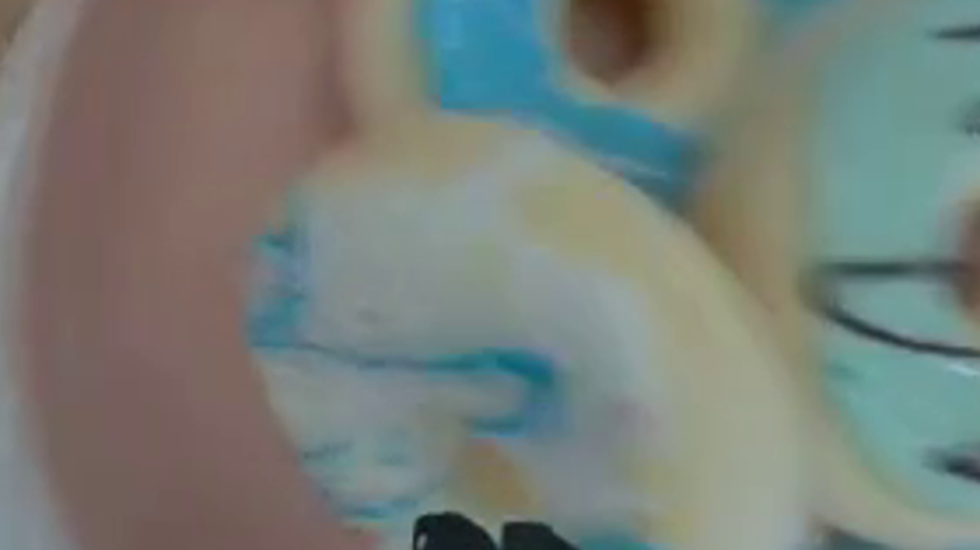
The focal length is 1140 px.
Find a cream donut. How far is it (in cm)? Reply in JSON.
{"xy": [512, 348], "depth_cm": 12.5}
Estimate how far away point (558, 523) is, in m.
0.130
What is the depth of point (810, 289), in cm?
14.1
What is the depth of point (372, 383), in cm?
13.7
